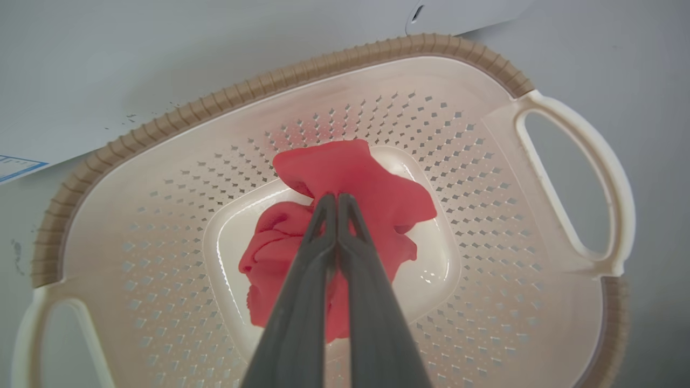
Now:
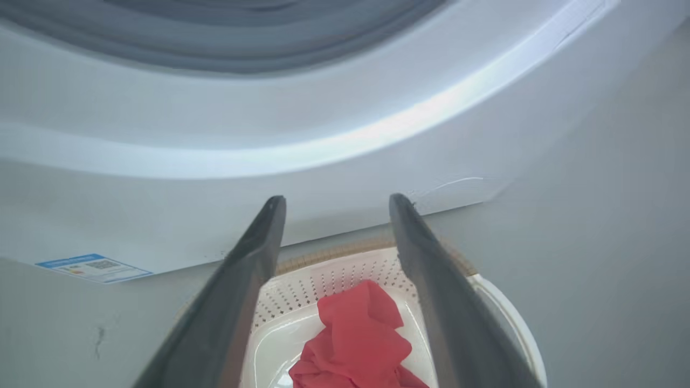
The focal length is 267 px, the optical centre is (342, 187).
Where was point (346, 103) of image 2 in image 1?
out of view
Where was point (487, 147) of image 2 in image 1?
out of view
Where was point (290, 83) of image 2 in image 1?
out of view
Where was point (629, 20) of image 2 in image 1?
out of view
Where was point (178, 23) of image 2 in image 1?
out of view
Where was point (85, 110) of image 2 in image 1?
out of view
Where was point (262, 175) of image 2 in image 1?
out of view
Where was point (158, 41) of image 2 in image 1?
out of view
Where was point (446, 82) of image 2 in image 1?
out of view
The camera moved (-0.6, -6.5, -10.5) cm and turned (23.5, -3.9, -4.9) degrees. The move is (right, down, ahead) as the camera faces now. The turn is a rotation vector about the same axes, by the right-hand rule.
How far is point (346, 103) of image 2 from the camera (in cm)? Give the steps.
Match in image 1: out of view, so can't triangulate
Depth by eye ≈ 20.8 cm
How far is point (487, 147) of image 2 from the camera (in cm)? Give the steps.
Match in image 1: out of view, so can't triangulate
Depth by eye ≈ 27.5 cm
